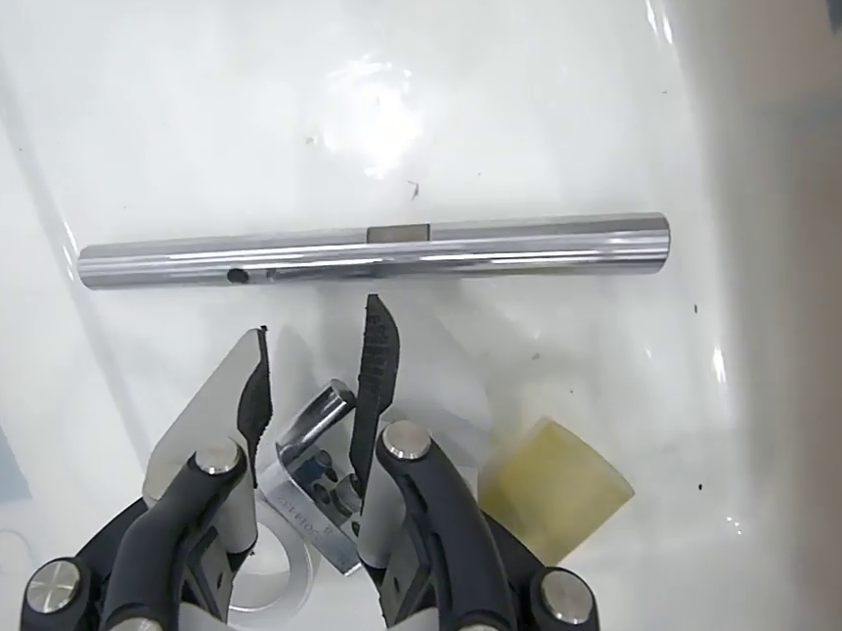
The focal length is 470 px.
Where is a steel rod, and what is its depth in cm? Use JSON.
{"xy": [372, 249], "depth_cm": 13.0}
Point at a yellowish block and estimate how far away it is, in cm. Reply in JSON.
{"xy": [557, 486], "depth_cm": 12.8}
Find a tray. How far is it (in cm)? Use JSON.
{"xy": [315, 27], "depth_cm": 12.7}
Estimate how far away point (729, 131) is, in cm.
10.8
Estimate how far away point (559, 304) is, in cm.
12.9
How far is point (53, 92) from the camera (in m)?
0.15
